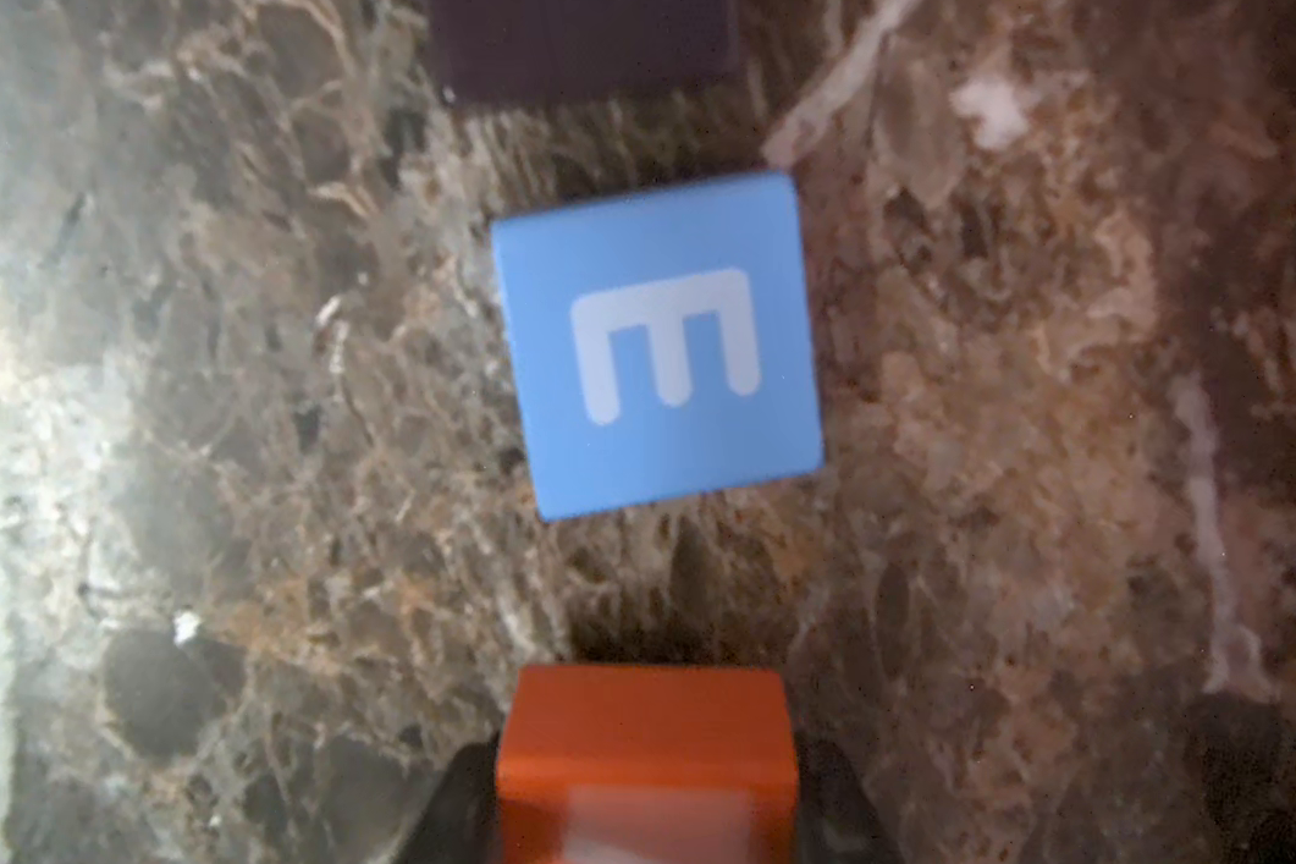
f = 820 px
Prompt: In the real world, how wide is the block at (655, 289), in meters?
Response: 0.030 m

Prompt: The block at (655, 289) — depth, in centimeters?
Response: 8.2 cm

